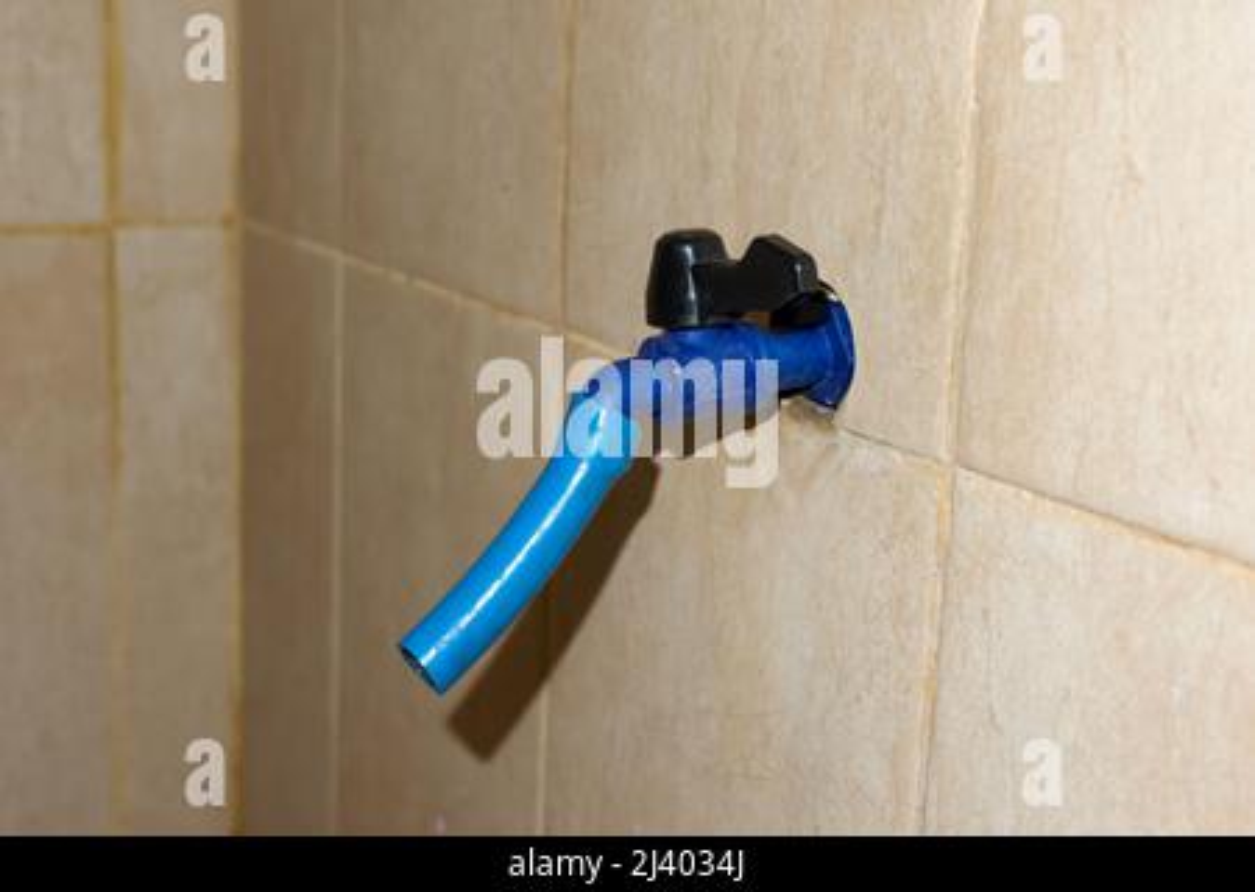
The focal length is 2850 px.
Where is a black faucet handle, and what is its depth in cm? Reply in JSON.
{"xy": [732, 282], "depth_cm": 95.2}
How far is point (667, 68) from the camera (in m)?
1.050
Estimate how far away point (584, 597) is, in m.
1.161
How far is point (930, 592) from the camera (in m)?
0.955
